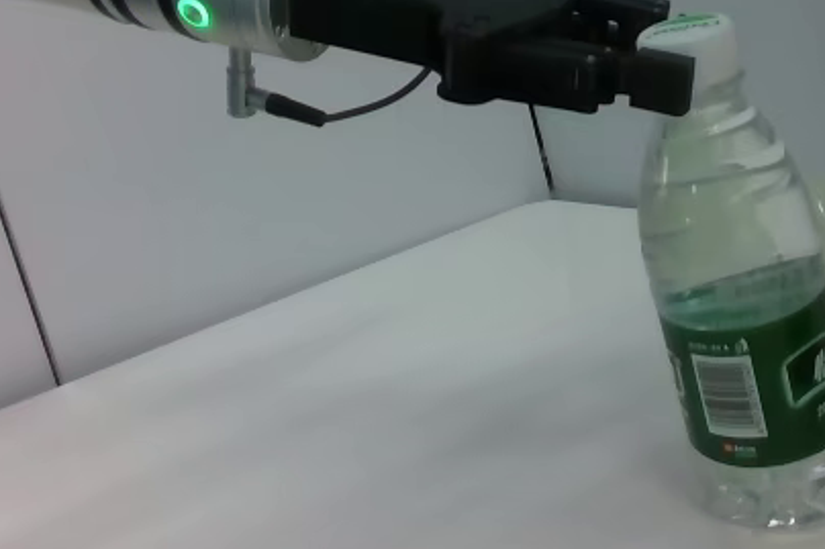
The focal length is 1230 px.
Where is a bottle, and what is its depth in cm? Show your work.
Pixel: (730, 231)
Edges: (674, 18), (801, 527)
Apparent size = √((801 − 674)² + (527 − 18)²) = 525 px
Real size ≈ 18.0 cm
Depth = focal length × real size / apparent size = 1230 × 18.0 / 525 = 42.2 cm
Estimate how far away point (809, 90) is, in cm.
73.0
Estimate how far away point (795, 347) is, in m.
0.415
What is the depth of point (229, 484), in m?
0.586
